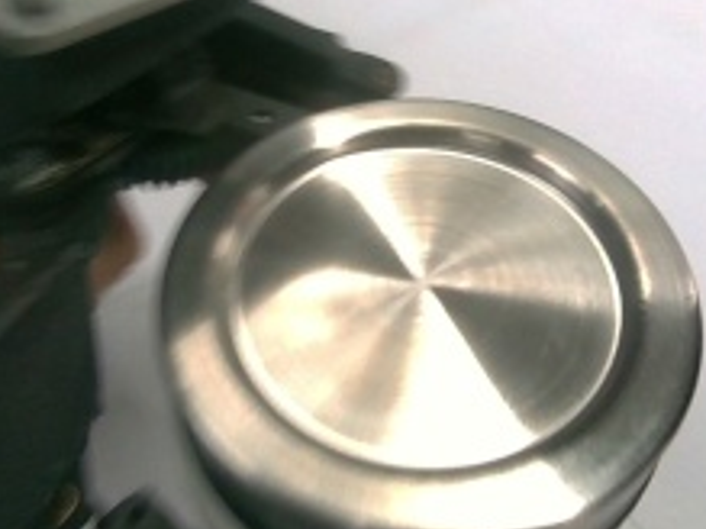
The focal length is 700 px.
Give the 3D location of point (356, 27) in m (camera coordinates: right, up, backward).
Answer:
(0.002, 0.136, -0.396)

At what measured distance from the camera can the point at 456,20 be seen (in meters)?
0.40

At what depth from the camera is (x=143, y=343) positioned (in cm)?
27.4

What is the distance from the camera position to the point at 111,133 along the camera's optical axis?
4.81 inches

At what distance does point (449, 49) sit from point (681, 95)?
0.12 m

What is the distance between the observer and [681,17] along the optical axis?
39.7 cm

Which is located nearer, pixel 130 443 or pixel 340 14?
pixel 130 443

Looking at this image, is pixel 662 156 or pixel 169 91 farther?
pixel 662 156

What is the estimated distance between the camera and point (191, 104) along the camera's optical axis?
0.13 meters

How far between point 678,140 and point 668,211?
0.162ft

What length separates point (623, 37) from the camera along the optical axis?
387 millimetres

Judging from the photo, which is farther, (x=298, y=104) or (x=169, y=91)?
(x=298, y=104)

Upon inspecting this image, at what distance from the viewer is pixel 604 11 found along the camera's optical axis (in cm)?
40.2

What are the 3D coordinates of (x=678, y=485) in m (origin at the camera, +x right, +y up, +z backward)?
(0.107, -0.072, -0.232)

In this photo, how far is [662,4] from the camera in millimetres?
405

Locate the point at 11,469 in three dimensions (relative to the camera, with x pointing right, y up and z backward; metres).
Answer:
(-0.034, -0.020, -0.070)

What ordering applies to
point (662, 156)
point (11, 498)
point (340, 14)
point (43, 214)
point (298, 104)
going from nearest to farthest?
point (11, 498) → point (43, 214) → point (298, 104) → point (662, 156) → point (340, 14)

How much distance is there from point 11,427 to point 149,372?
0.669 feet

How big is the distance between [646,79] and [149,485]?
1.007 feet

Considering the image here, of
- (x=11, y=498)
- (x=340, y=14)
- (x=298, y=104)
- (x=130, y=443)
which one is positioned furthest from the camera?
(x=340, y=14)

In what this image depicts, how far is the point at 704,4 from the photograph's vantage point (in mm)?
404

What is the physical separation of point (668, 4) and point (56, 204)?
39.9 centimetres
